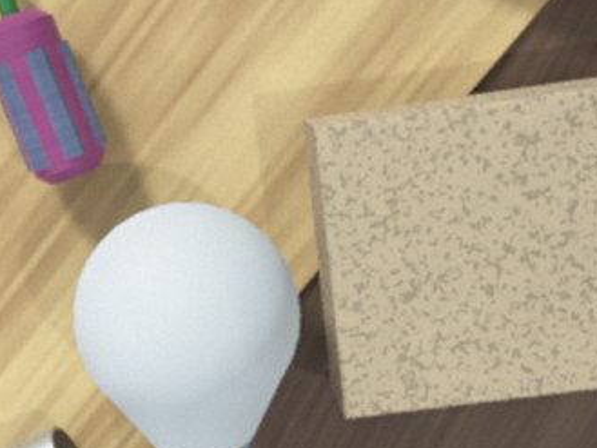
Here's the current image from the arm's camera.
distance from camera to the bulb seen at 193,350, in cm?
20.6cm
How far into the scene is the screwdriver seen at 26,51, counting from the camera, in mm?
225mm
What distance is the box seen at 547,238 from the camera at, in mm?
239mm
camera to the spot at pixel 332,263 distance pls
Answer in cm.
23.5cm
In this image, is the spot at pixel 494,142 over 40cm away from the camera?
no
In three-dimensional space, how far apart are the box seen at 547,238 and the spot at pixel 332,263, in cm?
5.2cm
